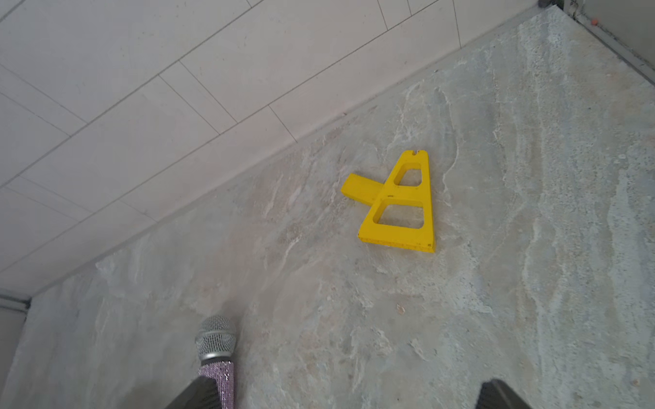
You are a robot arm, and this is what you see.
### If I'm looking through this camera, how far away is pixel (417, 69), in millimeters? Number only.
507

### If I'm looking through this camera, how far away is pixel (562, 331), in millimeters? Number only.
283

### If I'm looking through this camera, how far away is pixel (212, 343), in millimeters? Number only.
421

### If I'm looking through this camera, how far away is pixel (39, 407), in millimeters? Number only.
613

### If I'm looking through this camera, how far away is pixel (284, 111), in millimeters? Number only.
533

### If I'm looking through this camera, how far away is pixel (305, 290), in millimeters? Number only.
441

